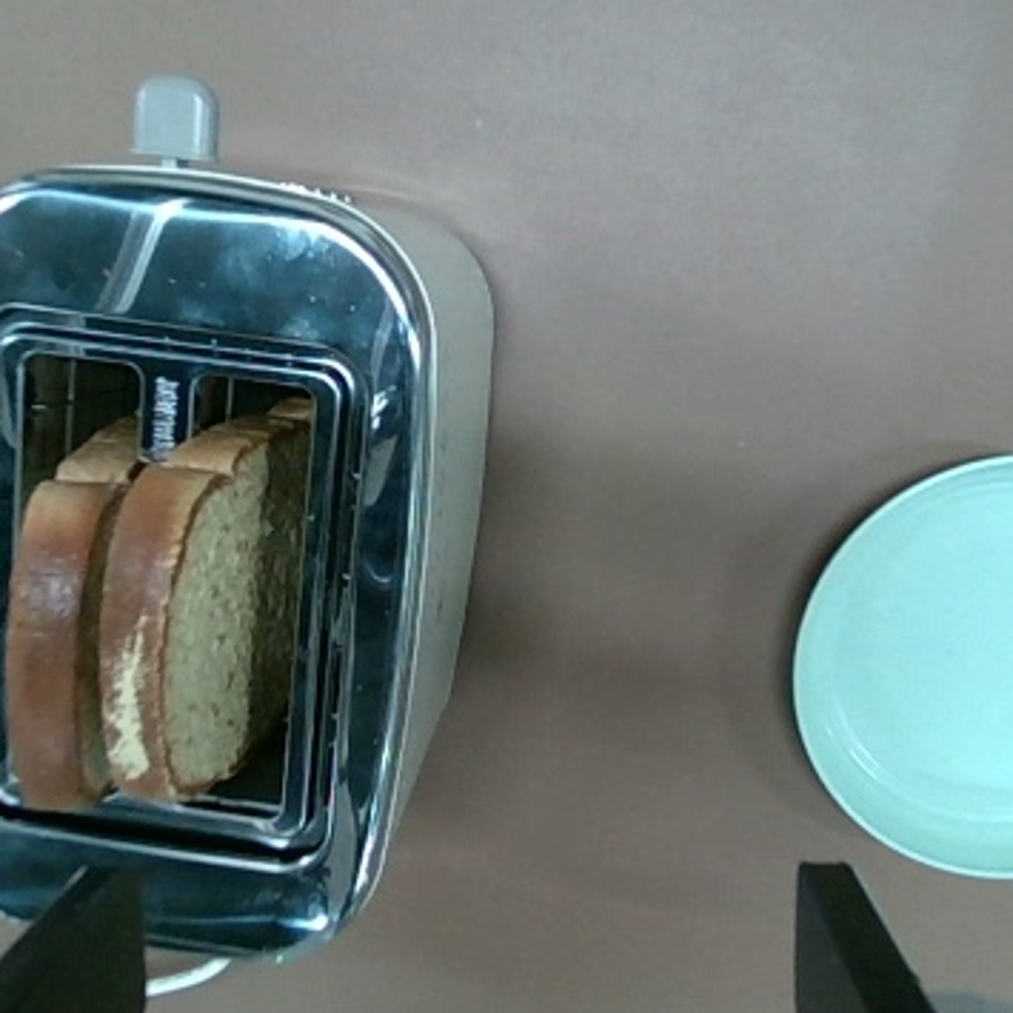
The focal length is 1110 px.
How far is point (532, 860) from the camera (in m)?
0.543
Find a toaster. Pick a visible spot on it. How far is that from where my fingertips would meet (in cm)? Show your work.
Where the fingertips would meet: at (473, 881), depth: about 16.4 cm
Toaster: at (175, 295), depth: about 31.4 cm
Forward = object depth - fingertip depth = 31.4 - 16.4 = 15.0 cm
Right of the fingertips: about -9.4 cm
Down from the fingertips: about -11.0 cm
Distance = sqrt(forward^2 + right^2 + down^2) = sqrt(15.0^2 + (-9.4)^2 + (-11.0)^2) = 20.8 cm
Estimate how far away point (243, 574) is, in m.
0.337
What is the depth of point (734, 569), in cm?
50.8
